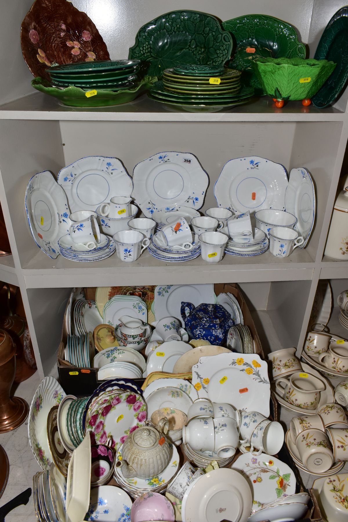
Give an estimate of the overall length of the green majolica leaf plate at x=96, y=100. Measure in feet. Just the number.
1.0
What's the spatial distance between the green majolica leaf plate at x=96, y=100 and the floral plate with pink roses at x=115, y=417, in feet? Just the number.
2.9
What is the maximum extent of the white tea plate with blue flowers at x=46, y=212, in feet? Just the number.
0.9
Check the length of the square cake plate with yellow flowers at x=233, y=381. Measure in feet. Just the number.
0.8
For this image, determine the depth of the white tea plate with blue flowers at x=46, y=212. Measure in feet. Just the number.
6.1
Would the floral plate with pink roses at x=115, y=417 make it through a 1.3 ft-wide passage? Yes or no?
Yes.
What's the depth of the floral plate with pink roses at x=115, y=417 in this frame, in feet? Just the number.
5.7
